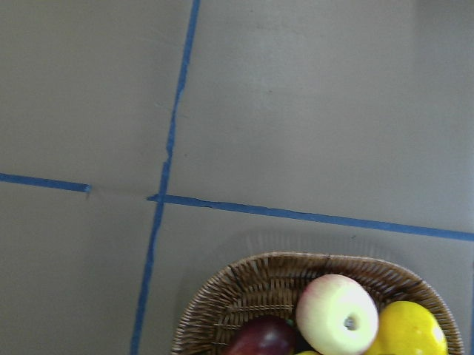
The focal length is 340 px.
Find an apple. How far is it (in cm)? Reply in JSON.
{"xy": [336, 310], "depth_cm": 33.5}
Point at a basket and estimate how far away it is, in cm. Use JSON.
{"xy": [264, 284], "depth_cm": 40.0}
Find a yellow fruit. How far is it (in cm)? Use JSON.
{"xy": [410, 330], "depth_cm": 33.7}
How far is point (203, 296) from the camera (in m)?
0.369
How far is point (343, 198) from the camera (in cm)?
43.1
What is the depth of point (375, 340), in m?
0.357
